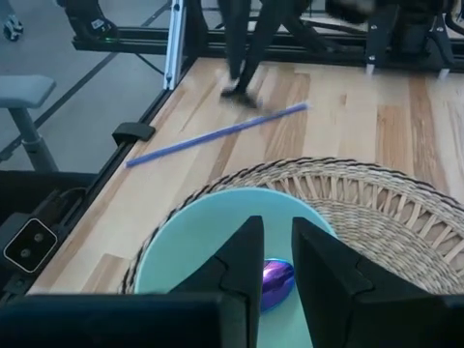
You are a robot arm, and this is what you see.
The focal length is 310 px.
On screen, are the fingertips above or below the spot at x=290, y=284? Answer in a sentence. The fingertips appear above the spot at x=290, y=284 in the image.
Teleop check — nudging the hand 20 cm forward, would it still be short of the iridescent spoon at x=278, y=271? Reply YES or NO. NO
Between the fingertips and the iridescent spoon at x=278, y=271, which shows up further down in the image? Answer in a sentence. The iridescent spoon at x=278, y=271 is further down in the image.
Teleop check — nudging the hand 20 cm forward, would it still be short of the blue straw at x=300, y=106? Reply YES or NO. YES
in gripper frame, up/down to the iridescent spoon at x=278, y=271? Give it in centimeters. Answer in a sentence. It's 11.4 cm down.
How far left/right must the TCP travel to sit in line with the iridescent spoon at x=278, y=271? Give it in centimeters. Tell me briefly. Something like 1.7 cm right.
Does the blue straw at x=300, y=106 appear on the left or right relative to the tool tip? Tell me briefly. Right, as far as I can tell.
